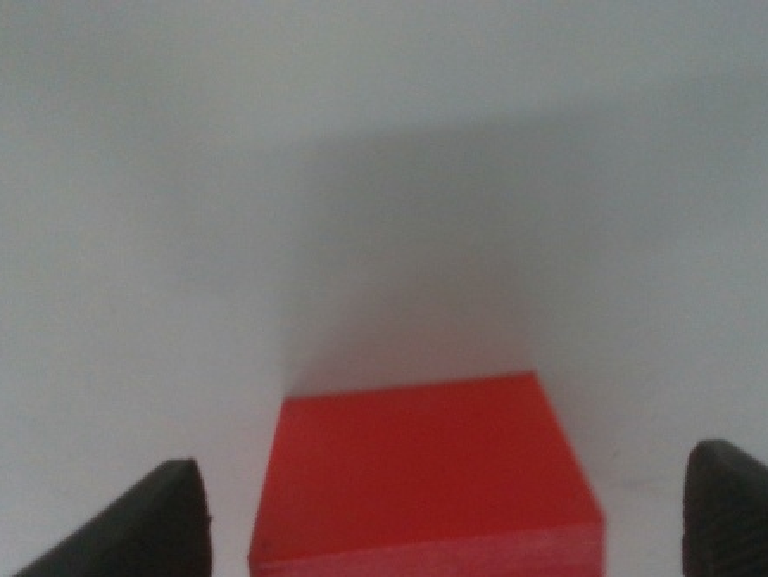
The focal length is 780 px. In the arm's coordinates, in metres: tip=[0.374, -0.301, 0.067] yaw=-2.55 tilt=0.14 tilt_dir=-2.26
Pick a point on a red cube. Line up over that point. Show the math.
Red cube: pixel (423, 477)
Where the gripper would land: (455, 515)
Error right in the picture ~ -0.005 m
Error up in the picture ~ 0.006 m
Picture right, in the arm's axes = (cos(yaw), sin(yaw)) = (cos(-2.55), sin(-2.55)) = (-0.830, -0.558)
Picture up, in the arm's axes = (-sin(yaw), cos(yaw)) = (0.558, -0.830)
Move = error right * picture right + error up * picture up = -0.005 * (-0.830, -0.558) + 0.006 * (0.558, -0.830) = (0.007, -0.002) m
Target = tip + move = (0.374, -0.301) + (0.007, -0.002) = (0.381, -0.303) m
Distance to move = sqrt(0.007**2 + (-0.002)**2) = 0.007 m
Lined up already (within 0.02 m)? 0.007 < 0.02, so yes
